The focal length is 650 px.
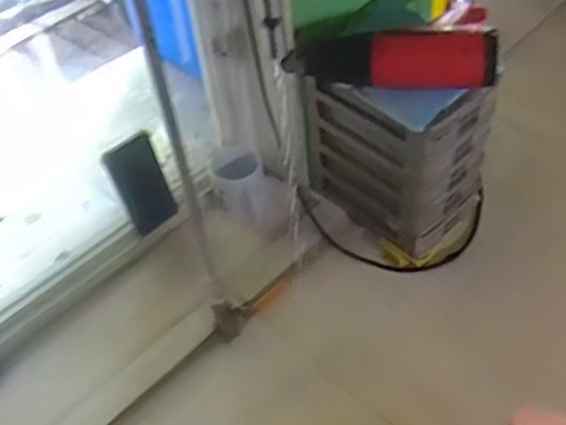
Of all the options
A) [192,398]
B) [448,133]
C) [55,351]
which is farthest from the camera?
[55,351]

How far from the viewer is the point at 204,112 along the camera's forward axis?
1.033 metres

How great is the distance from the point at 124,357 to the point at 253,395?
26.2cm

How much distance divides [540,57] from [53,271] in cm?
120.1

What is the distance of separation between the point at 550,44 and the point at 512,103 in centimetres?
16.4

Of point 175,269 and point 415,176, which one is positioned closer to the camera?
point 415,176

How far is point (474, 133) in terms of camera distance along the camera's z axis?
856 mm

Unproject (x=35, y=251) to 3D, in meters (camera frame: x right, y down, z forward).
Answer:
(-0.348, 0.056, 0.957)

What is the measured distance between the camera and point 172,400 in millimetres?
875

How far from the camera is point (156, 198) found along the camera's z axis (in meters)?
1.012

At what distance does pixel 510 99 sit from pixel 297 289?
36.96 inches

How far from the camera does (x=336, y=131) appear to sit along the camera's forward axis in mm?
923

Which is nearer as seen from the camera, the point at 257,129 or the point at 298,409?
the point at 298,409

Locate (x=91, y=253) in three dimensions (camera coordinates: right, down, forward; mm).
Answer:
(-283, 61, 997)

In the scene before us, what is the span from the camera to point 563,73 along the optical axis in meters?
1.527

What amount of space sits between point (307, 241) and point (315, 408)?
25.1cm

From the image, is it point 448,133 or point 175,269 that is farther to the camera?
point 175,269

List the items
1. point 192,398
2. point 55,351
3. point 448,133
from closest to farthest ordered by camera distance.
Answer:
point 448,133
point 192,398
point 55,351

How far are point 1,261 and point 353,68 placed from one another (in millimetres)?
548

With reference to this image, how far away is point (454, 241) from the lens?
99.8 cm

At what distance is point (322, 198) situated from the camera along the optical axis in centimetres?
107.4

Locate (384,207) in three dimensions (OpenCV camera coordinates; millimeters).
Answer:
(155, -7, 979)

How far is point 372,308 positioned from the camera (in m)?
0.901
